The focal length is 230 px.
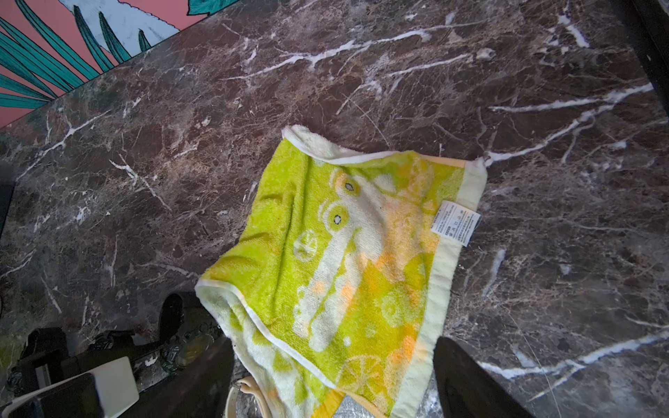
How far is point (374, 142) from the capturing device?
259 millimetres

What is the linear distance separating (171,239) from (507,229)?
387mm

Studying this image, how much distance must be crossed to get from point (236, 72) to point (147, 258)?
0.894 feet

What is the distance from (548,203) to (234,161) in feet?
1.10

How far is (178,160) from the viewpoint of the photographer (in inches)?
13.23

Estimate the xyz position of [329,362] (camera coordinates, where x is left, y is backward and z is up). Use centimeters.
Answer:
(0.1, -22.1, -13.0)

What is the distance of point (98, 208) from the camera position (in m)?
0.37

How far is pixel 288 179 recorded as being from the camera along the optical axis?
0.872 feet

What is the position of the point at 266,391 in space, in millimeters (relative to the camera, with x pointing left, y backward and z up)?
(65, -238, -167)

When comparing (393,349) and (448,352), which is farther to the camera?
(393,349)

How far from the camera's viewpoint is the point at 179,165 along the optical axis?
334 millimetres

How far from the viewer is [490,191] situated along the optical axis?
8.58 inches

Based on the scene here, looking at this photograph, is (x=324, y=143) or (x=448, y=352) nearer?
(x=448, y=352)

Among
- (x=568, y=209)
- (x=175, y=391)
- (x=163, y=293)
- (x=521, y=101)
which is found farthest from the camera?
(x=163, y=293)

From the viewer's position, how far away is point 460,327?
207 millimetres

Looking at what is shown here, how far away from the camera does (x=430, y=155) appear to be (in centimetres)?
23.9

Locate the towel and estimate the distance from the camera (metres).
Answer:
[344,253], 0.235 metres

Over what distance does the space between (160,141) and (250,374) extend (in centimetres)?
33.0
